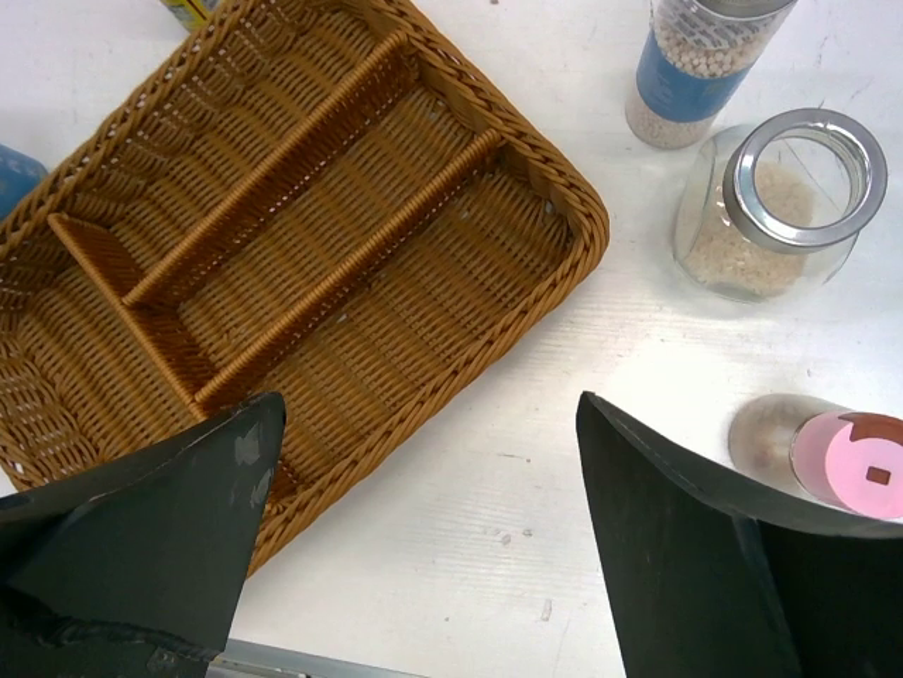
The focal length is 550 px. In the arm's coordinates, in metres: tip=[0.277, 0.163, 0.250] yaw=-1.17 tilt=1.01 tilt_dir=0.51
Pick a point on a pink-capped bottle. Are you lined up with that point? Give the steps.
Pink-capped bottle: at (831, 452)
Where the gripper would land if lowered straight down: (502, 410)
Error right in the picture ≈ 0.158 m
Error up in the picture ≈ -0.018 m
Picture right, in the arm's axes = (cos(yaw), sin(yaw)) = (cos(-1.17), sin(-1.17)) = (0.390, -0.921)
Picture up, in the arm's axes = (-sin(yaw), cos(yaw)) = (0.921, 0.390)
Move = error right × picture right + error up × picture up = 0.158 × (0.390, -0.921) + (-0.018) × (0.921, 0.390) = (0.045, -0.153) m
New position = tip + move = (0.277, 0.163) + (0.045, -0.153) = (0.322, 0.010) m
Distance to move = √(0.045² + (-0.153)²) = 0.159 m
Lined up (within 0.02 m)? 0.159 ≥ 0.02, so no
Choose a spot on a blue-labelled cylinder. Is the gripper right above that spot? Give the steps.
Blue-labelled cylinder: at (699, 71)
Where the gripper would land if lowered straight down: (502, 410)
Error right in the picture ≈ 0.108 m
Error up in the picture ≈ 0.171 m
Picture right, in the arm's axes = (cos(yaw), sin(yaw)) = (cos(-1.17), sin(-1.17)) = (0.390, -0.921)
Picture up, in the arm's axes = (-sin(yaw), cos(yaw)) = (0.921, 0.390)
Move = error right × picture right + error up × picture up = 0.108 × (0.390, -0.921) + 0.171 × (0.921, 0.390) = (0.200, -0.033) m
New position = tip + move = (0.277, 0.163) + (0.200, -0.033) = (0.477, 0.130) m
Distance to move = √(0.200² + (-0.033)²) = 0.203 m
Lined up (within 0.02 m)? 0.203 ≥ 0.02, so no
